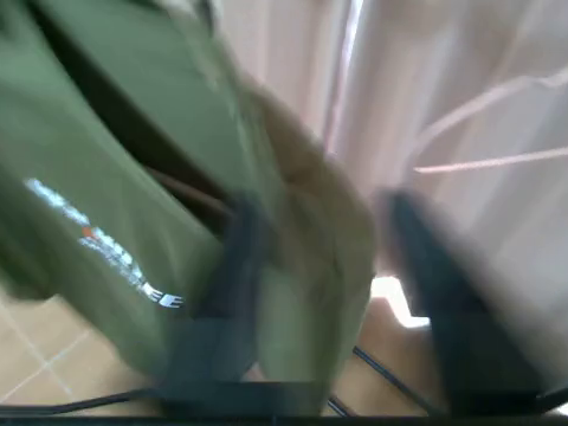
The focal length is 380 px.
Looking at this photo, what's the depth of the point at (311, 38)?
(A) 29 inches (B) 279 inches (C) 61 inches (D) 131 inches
A
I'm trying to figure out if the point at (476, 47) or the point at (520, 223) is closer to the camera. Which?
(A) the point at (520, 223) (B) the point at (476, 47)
B
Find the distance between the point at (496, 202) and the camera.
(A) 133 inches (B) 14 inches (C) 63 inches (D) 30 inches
D
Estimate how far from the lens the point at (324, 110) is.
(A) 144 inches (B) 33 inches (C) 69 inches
B
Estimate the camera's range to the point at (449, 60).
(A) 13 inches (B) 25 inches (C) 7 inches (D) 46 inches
B
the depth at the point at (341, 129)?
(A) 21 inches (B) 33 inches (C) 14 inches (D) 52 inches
B
